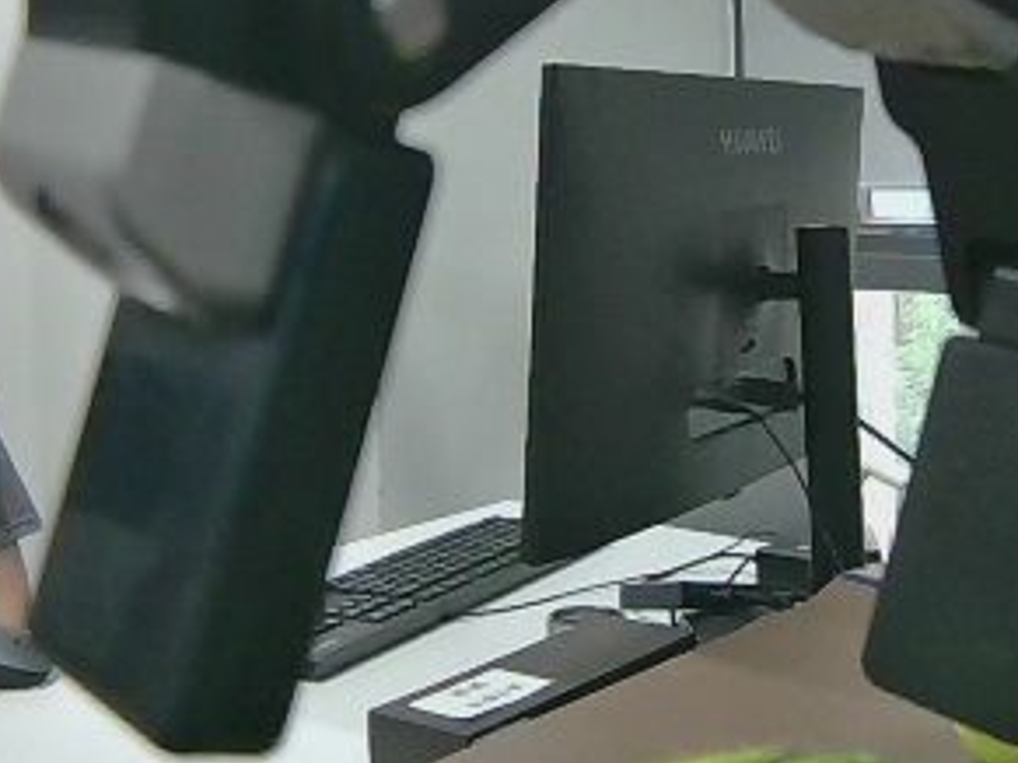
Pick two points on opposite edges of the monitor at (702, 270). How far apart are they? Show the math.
Actual size ≈ 31.7 cm
Edge pixels: (693, 511), (711, 77)
Size in the image = √((711 - 693)² + (511 - 77)²) = 434 px
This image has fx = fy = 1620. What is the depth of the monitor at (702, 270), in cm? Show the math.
Depth = focal length · actual size / size in the image = 1620 · 31.7 / 434 = 118.3 cm
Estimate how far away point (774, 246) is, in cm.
127.8
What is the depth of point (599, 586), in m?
1.423
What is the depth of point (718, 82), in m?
1.188
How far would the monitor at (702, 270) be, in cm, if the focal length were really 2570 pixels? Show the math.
Depth = focal length · actual size / size in the image = 2570 · 31.7 / 434 = 187.7 cm
